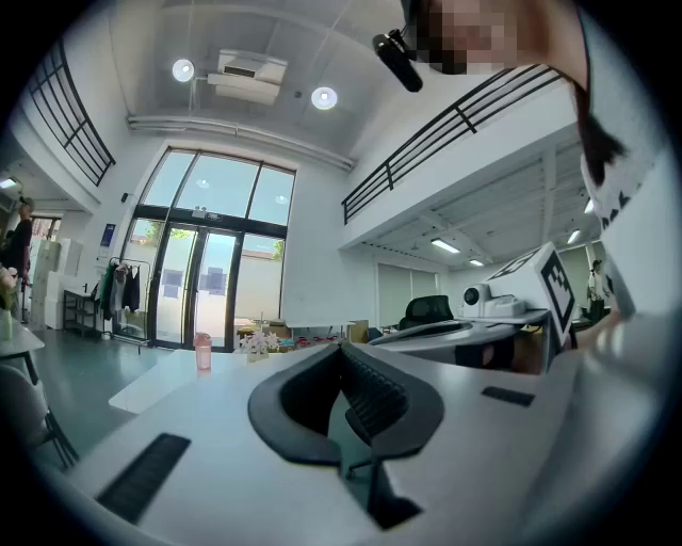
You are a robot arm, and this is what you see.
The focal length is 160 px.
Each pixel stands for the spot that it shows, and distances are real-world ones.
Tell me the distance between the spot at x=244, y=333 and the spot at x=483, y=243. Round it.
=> It's about 5.8 metres.
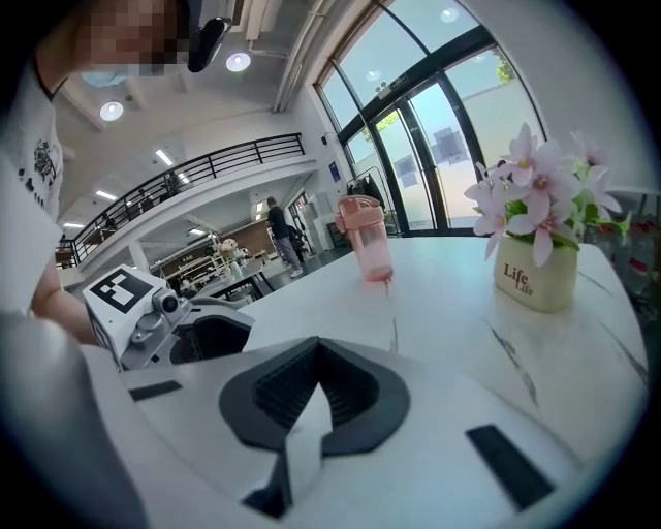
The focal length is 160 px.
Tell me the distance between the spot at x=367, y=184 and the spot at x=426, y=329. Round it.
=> It's about 3.1 metres.
